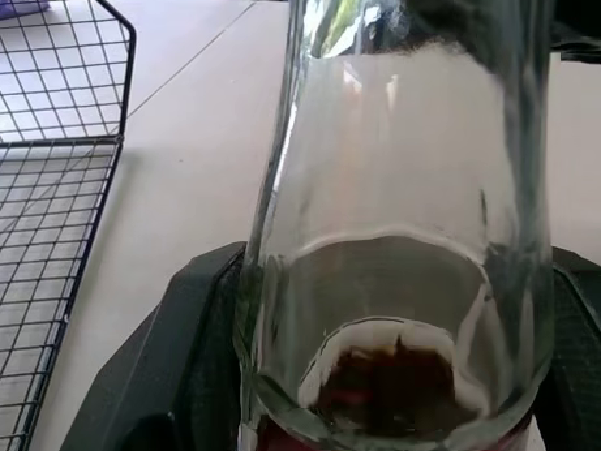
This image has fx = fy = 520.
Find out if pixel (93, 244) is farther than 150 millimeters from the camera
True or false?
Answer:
true
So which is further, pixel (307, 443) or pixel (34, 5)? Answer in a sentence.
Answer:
Comparing pixel (307, 443) with pixel (34, 5), the object at greater depth is pixel (34, 5).
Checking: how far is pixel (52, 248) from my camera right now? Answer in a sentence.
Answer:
The range from the camera to pixel (52, 248) is 253 millimeters.
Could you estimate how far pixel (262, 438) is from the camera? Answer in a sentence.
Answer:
From the lens, pixel (262, 438) is about 71 millimeters away.
